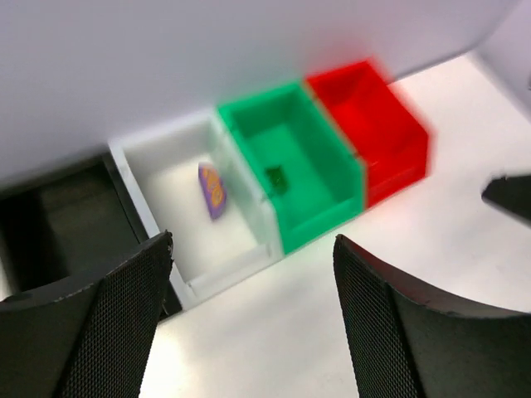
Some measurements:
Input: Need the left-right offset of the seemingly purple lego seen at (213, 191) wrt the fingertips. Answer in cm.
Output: Looks like 5.6 cm to the left.
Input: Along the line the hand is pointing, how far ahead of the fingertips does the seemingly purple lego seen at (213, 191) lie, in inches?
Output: The seemingly purple lego seen at (213, 191) is 6.7 in ahead.
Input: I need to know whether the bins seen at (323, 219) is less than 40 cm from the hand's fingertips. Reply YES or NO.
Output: YES
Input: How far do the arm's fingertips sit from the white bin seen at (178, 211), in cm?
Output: It measures 27.1 cm.
